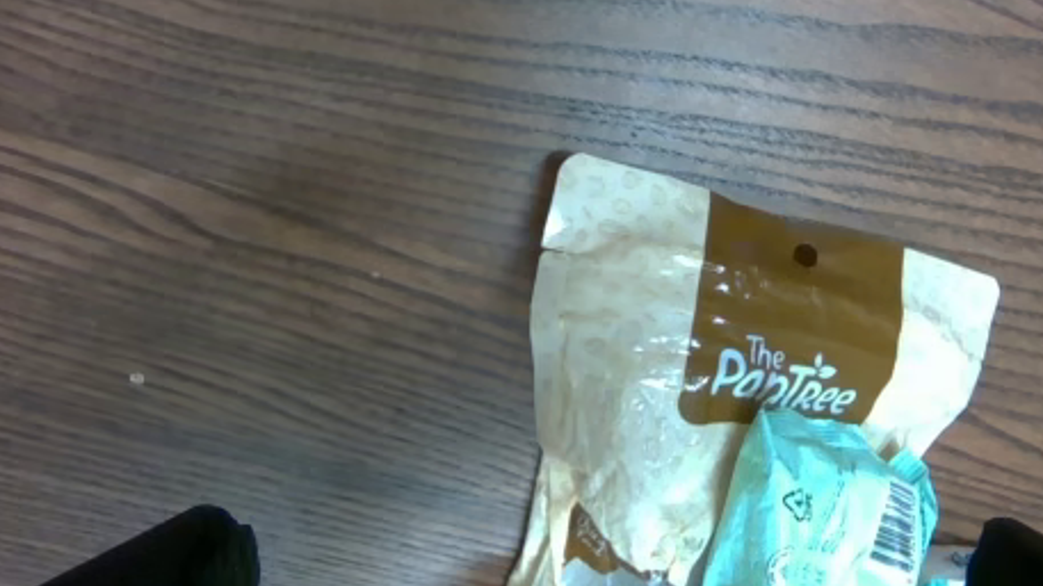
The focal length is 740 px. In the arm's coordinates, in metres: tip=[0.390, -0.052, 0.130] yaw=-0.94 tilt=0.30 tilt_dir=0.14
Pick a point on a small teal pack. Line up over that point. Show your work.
Small teal pack: pixel (822, 536)
Going straight down, the gripper lands at: (543, 339)
Offset right in the image ≈ 0.074 m
Offset up in the image ≈ -0.051 m
Image right, in the arm's axes = (cos(yaw), sin(yaw)) = (cos(-0.94), sin(-0.94)) = (0.590, -0.808)
Image up, in the arm's axes = (-sin(yaw), cos(yaw)) = (0.808, 0.590)
Move = offset right · image right + offset up · image up = 0.074 · (0.590, -0.808) + (-0.051) · (0.808, 0.590) = (0.002, -0.090) m
New position = tip + move = (0.390, -0.052) + (0.002, -0.090) = (0.392, -0.142) m
Distance to move = √(0.002² + (-0.090)²) = 0.090 m
Lined up to begin with (within 0.02 m)? 0.090 ≥ 0.02, so no
